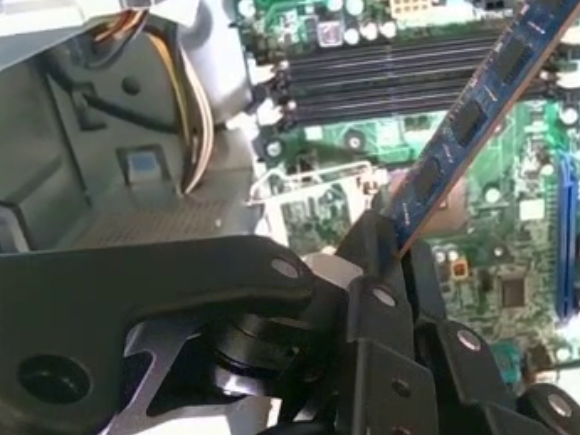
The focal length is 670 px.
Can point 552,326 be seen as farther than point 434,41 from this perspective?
Yes

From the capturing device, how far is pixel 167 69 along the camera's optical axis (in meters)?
0.362

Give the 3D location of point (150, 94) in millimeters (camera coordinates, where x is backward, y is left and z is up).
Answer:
(-370, 73, 65)

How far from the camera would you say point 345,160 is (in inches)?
14.33

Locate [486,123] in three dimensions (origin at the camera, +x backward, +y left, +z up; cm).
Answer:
(-13.8, -4.1, 2.0)

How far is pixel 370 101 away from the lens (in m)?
0.345

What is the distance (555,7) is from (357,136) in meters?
0.227

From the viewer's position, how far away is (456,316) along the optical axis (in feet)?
1.310

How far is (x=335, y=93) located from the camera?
0.344 m

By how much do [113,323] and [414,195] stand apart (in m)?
0.086

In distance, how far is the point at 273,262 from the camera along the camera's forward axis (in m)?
0.114

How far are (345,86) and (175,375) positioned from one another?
0.845 feet

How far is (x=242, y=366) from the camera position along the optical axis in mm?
110

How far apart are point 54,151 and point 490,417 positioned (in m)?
0.327

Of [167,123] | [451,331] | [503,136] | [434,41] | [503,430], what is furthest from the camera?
[167,123]

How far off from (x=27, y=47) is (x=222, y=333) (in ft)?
0.550

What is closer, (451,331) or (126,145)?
(451,331)

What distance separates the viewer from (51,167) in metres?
0.363

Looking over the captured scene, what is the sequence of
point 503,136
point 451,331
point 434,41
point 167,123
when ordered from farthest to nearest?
point 167,123 > point 503,136 > point 434,41 > point 451,331

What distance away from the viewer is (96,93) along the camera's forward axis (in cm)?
37.4

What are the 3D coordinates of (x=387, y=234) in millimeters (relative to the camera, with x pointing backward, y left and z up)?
(-151, -22, -4)

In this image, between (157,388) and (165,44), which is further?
(165,44)

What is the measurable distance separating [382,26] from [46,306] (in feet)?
0.903
